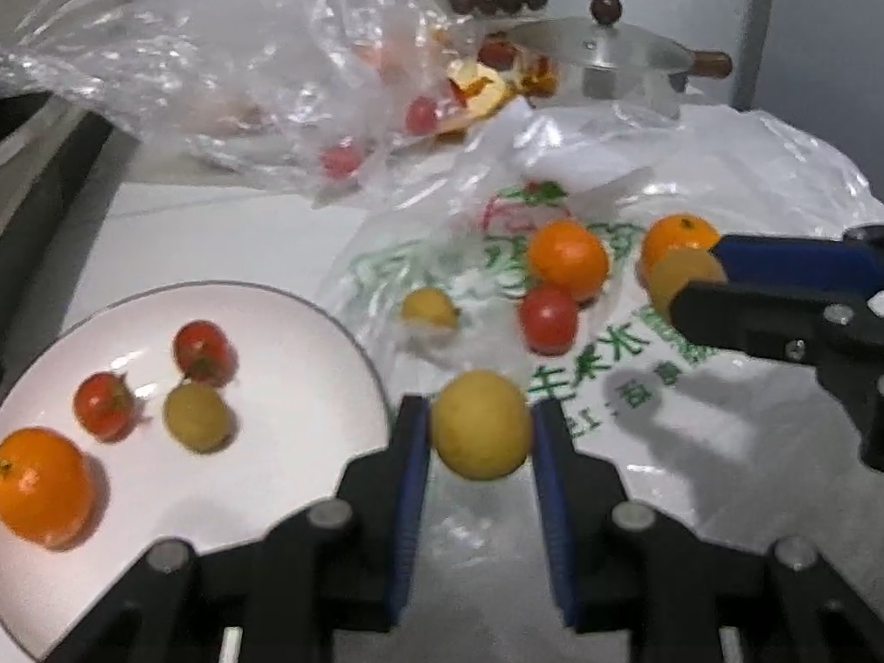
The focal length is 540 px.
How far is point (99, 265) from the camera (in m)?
0.282
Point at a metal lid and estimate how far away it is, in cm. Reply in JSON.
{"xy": [598, 42], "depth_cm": 40.6}
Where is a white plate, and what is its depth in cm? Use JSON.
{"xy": [307, 401], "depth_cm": 19.9}
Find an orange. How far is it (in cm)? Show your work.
Location: (569, 258)
Edges: (532, 236), (606, 278)
Apparent span = √((606 - 532)² + (278 - 236)²) = 85 px
True span ≈ 4.0 cm
Distance from the camera = focal length · true span / apparent span = 540 · 4.0 / 85 = 25.4 cm
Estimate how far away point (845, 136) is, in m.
0.523
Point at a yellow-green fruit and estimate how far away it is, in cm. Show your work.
Location: (481, 428)
Edges: (481, 370), (481, 479)
Apparent span = 479 - 370 = 109 px
True span ≈ 2.4 cm
Distance from the camera = focal length · true span / apparent span = 540 · 2.4 / 109 = 11.9 cm
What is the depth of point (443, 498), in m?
0.179
